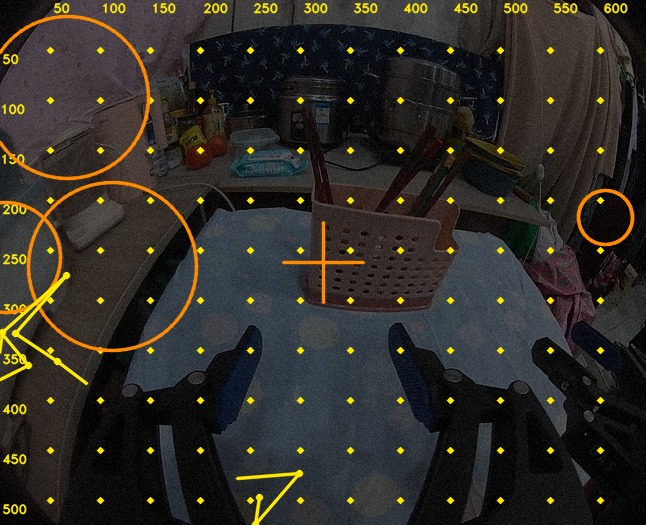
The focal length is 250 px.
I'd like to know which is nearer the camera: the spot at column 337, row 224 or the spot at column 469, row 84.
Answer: The spot at column 337, row 224.
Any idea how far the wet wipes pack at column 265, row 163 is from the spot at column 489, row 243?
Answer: 58.0 centimeters.
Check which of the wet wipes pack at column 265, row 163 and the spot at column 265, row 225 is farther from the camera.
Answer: The wet wipes pack at column 265, row 163.
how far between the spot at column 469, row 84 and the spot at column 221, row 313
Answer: 124.6 centimeters.
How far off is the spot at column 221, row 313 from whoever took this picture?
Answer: 29.4 centimeters.
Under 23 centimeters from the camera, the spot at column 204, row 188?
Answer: No.
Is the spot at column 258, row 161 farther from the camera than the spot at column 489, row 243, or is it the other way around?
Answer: The spot at column 258, row 161.
